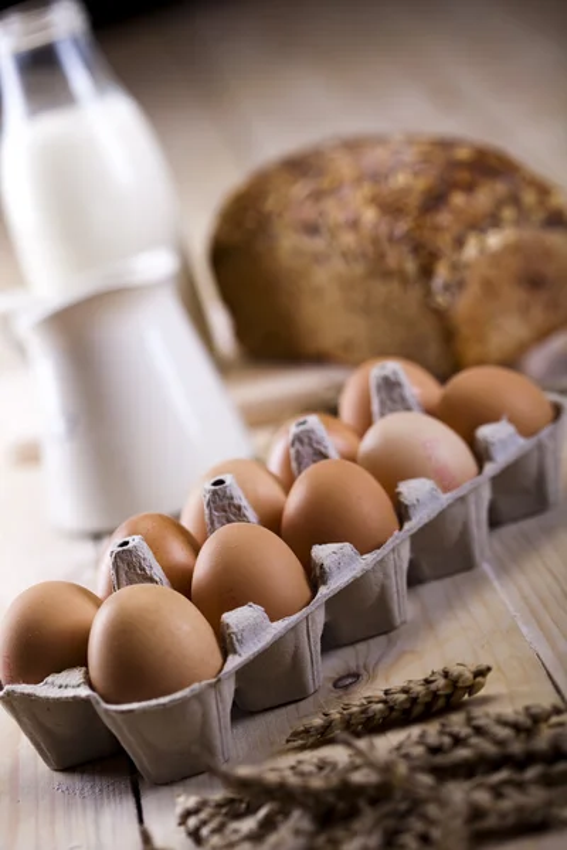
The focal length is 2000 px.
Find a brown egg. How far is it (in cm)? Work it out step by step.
Position in the image: (149, 645)
Endpoints: (88, 656), (213, 633)
Size in the image = sqrt((213 - 88)**2 + (656 - 633)**2) = 127 px
Real size ~ 4.4 cm
Depth = focal length * real size / size in the image = 2000 * 4.4 / 127 = 69.3 cm
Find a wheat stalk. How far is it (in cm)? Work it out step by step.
Position in the image: (393, 706)
Endpoints: (287, 741), (489, 672)
Size in the image = sqrt((489 - 287)**2 + (741 - 672)**2) = 213 px
Real size ~ 7.5 cm
Depth = focal length * real size / size in the image = 2000 * 7.5 / 213 = 70.4 cm
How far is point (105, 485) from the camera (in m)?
0.950
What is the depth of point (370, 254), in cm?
110.4
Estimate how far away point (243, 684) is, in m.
0.726
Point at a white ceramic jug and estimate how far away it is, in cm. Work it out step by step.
Position in the image: (125, 398)
Endpoints: (119, 268), (131, 512)
Size in the image = sqrt((131 - 119)**2 + (512 - 268)**2) = 244 px
Real size ~ 11.6 cm
Depth = focal length * real size / size in the image = 2000 * 11.6 / 244 = 95.1 cm
